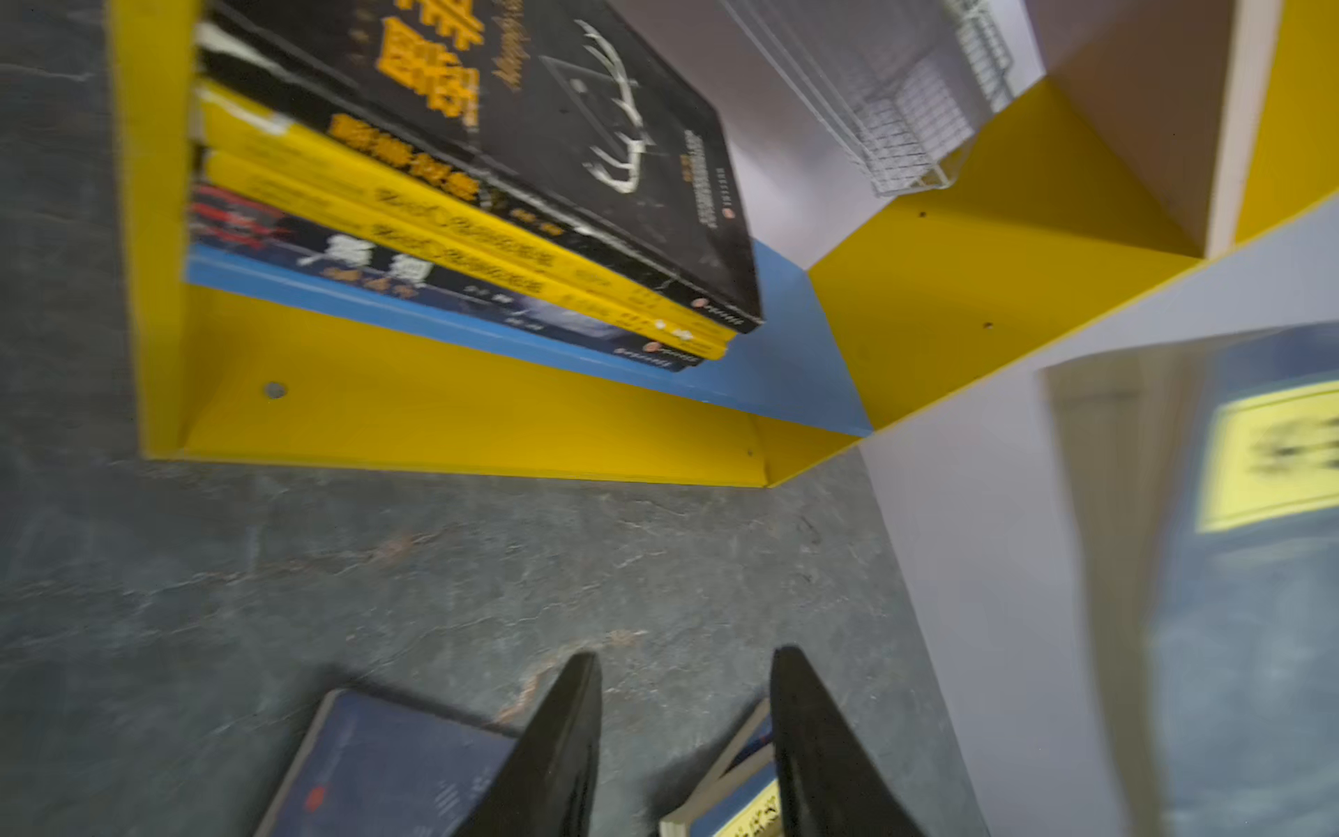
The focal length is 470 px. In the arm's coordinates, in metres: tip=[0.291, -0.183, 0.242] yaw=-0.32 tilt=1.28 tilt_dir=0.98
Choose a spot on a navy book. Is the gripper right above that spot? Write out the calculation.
Navy book: at (392, 768)
Going straight down, the gripper lands at: (358, 778)
Gap right in the image ≈ 0.014 m
Gap up in the image ≈ 0.003 m
Image right, in the arm's axes = (cos(yaw), sin(yaw)) = (cos(-0.32), sin(-0.32)) = (0.949, -0.315)
Image up, in the arm's axes = (-sin(yaw), cos(yaw)) = (0.315, 0.949)
Move = gap right × image right + gap up × image up = 0.014 × (0.949, -0.315) + 0.003 × (0.315, 0.949) = (0.014, -0.002) m
New position = tip + move = (0.291, -0.183) + (0.014, -0.002) = (0.305, -0.185) m
Distance to move = √(0.014² + (-0.002)²) = 0.014 m
Lined up (within 0.02 m)? 0.014 < 0.02, so yes
